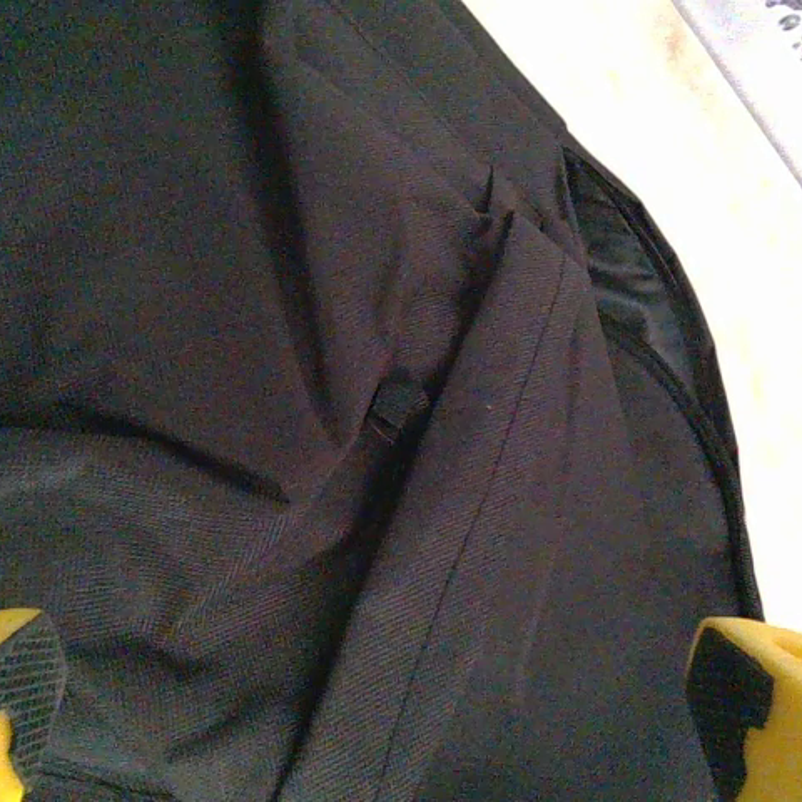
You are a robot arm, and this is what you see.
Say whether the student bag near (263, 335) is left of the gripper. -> Yes
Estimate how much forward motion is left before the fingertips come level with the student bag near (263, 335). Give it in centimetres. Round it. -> 9
